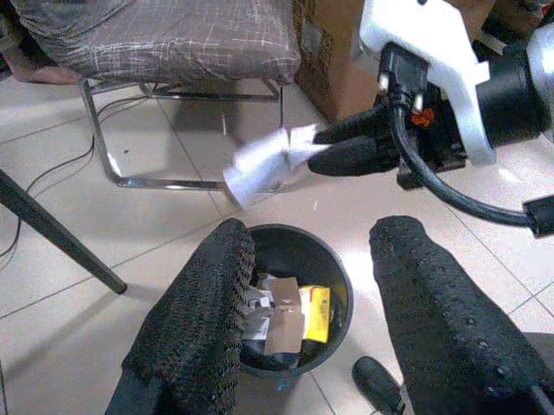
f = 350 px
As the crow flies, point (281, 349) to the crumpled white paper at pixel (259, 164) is 46 cm.
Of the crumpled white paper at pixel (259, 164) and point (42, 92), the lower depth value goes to the crumpled white paper at pixel (259, 164).
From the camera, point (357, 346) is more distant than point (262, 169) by 52 cm.
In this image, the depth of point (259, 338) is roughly 61 cm.
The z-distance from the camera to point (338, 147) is 22 cm.
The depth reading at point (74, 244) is 58 cm.
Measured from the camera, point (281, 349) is 59 cm away.
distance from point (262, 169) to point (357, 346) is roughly 64 cm
